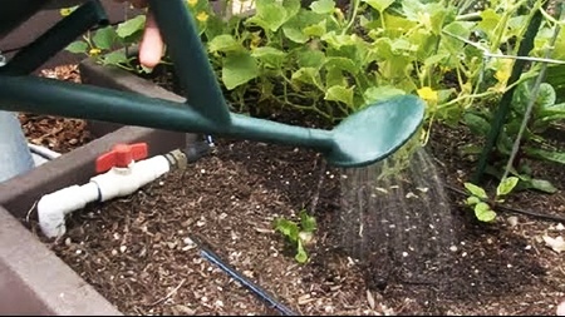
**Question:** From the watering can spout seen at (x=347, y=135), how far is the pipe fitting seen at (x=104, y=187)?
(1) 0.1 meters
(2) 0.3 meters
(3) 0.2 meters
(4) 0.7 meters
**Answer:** 2

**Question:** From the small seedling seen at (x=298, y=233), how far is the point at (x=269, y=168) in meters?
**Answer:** 0.2 meters

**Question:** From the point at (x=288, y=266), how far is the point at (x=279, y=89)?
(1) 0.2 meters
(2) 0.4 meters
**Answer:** 2

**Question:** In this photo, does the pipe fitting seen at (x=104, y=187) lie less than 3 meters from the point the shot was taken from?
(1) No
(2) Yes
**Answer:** 2

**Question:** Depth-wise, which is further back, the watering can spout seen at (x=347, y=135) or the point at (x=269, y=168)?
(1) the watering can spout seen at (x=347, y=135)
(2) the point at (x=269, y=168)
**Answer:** 2

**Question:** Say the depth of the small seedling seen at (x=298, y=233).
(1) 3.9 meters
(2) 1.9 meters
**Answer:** 2

